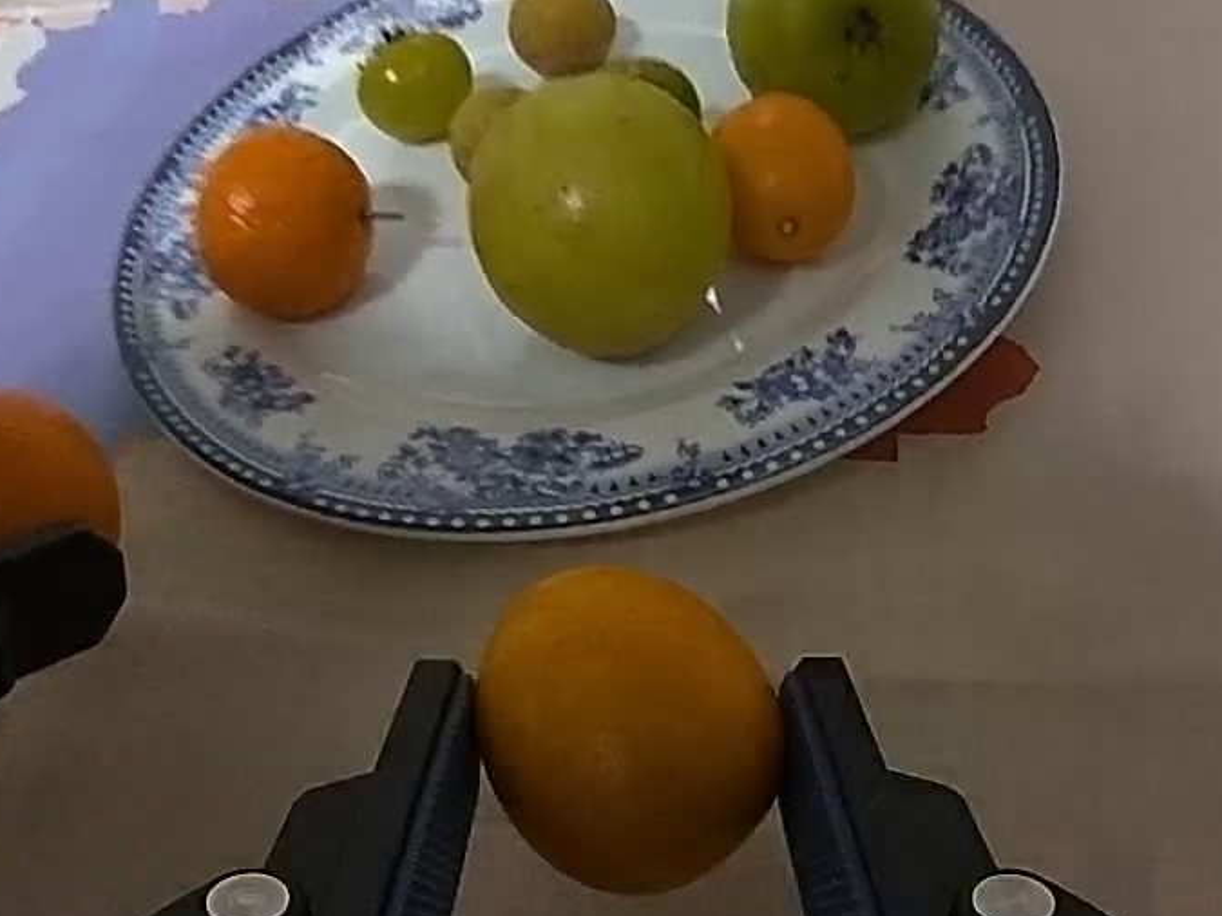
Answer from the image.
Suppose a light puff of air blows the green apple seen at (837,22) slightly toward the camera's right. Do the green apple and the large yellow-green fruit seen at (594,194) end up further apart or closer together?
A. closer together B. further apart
B. further apart
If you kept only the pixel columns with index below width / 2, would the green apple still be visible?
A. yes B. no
B. no
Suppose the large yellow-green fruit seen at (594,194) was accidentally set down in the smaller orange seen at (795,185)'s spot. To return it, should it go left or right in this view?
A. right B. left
B. left
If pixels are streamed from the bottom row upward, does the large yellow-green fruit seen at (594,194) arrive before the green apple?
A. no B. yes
B. yes
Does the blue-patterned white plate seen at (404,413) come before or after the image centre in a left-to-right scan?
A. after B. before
B. before
